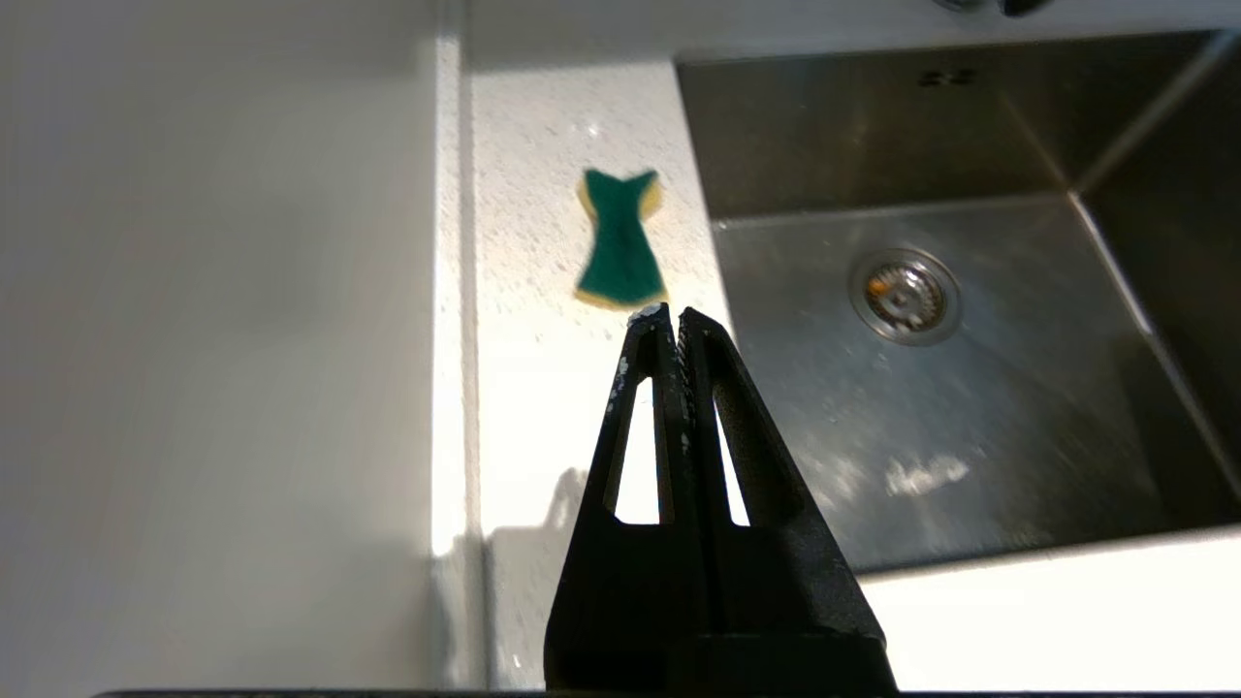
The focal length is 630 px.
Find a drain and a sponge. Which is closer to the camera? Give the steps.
Drain: pixel (903, 287), depth ≈ 65.0 cm
Sponge: pixel (622, 282), depth ≈ 38.1 cm
Comparison: 38.1 < 65.0
Closer to the camera: sponge
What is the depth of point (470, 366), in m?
0.347
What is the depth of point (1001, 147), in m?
0.628
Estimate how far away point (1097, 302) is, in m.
0.645
